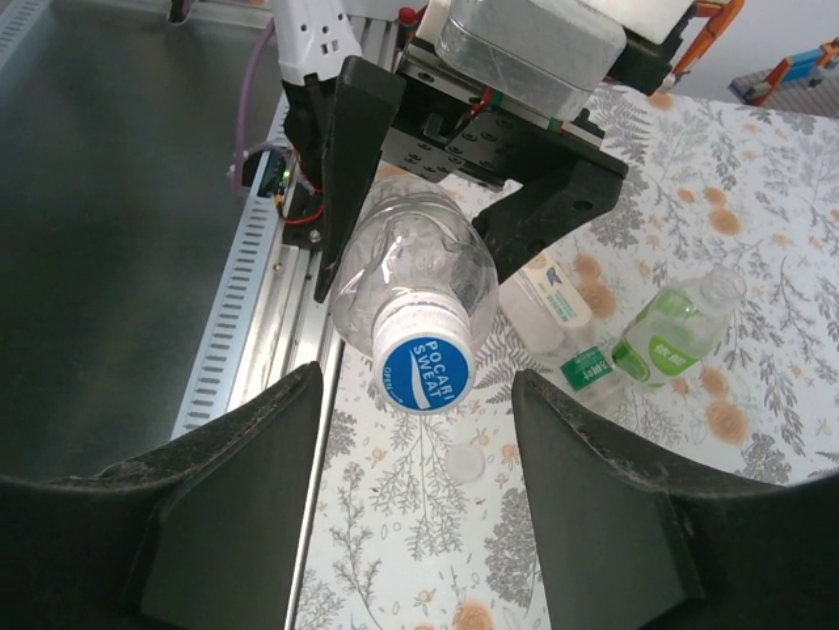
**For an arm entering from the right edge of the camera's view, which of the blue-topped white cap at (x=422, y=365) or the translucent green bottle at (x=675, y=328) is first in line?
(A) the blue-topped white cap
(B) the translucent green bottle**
(B) the translucent green bottle

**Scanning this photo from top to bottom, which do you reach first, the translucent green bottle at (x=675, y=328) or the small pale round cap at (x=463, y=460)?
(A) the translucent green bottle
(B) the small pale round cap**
(A) the translucent green bottle

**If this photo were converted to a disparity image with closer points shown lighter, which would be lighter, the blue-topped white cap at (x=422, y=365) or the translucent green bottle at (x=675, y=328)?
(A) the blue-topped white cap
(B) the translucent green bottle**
(A) the blue-topped white cap

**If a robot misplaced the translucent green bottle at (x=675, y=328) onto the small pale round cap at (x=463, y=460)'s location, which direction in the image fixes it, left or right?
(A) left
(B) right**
(B) right

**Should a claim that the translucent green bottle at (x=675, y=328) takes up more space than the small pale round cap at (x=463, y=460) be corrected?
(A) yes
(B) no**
(B) no

